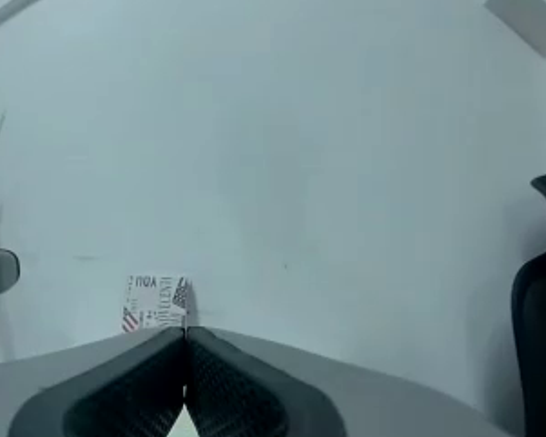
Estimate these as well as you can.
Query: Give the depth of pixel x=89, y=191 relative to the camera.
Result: Approximately 0.675 m
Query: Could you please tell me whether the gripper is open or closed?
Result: It looks closed.
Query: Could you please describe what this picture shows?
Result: A gripper with dark, textured fingers is above a pale surface, with a small white item with printed lettering and dark objects at the left and right edges.
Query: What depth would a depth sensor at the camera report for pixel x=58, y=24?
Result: Approximately 0.653 m
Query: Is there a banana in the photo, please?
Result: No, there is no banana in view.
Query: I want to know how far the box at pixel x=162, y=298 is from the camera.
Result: Approximately 0.629 m
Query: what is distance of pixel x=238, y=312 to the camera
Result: Approximately 0.673 m
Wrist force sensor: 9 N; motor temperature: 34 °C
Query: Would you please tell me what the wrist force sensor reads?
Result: The wrist force sensor reads 9 N.
